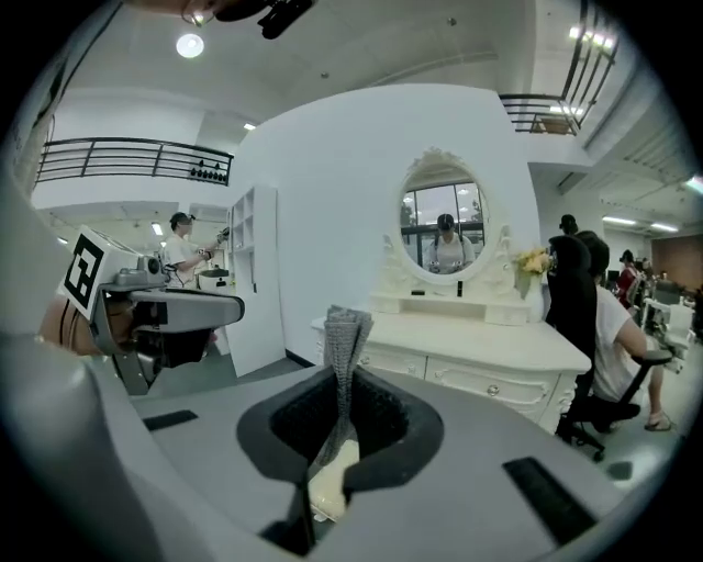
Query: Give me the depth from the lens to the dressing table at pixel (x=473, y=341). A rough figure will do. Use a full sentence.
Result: The camera depth at the dressing table at pixel (x=473, y=341) is 43 cm.
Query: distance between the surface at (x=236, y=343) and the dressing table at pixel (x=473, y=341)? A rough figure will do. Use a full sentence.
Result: The straight-line distance between the surface at (x=236, y=343) and the dressing table at pixel (x=473, y=341) is 174 cm.
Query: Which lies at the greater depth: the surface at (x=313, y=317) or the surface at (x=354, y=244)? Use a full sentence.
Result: From the camera's viewpoint, the farther of the surface at (x=313, y=317) and the surface at (x=354, y=244) is the surface at (x=313, y=317).
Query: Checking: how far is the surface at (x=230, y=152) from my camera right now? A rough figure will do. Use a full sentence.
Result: From the viewpoint of this photo, the surface at (x=230, y=152) is 271 cm away.
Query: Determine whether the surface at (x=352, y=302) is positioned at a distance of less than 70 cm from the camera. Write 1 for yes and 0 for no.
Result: 0
